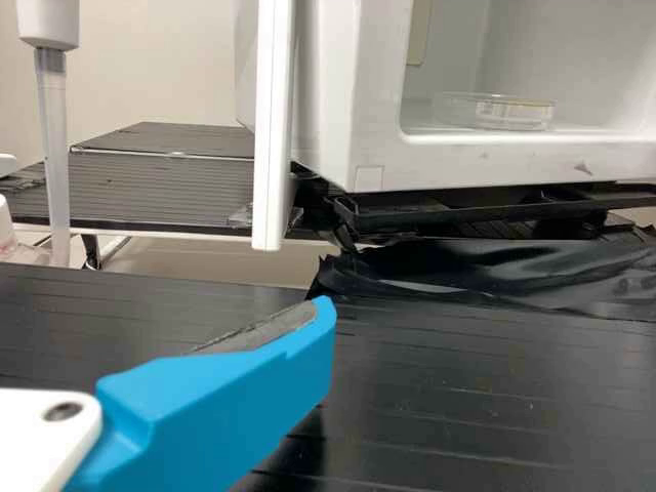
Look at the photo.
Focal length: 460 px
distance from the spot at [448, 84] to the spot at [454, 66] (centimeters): 2.1
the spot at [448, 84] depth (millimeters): 558
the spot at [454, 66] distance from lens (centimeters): 55.2
